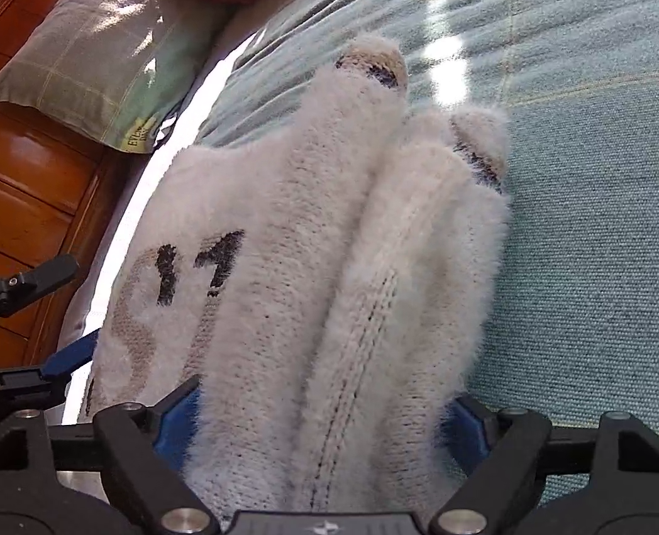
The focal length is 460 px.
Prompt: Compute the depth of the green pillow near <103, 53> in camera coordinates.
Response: 74.2 centimetres

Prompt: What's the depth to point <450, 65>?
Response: 27.0 centimetres

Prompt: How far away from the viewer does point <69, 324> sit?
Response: 70.4 centimetres

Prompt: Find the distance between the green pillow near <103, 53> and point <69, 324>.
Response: 50.0 centimetres

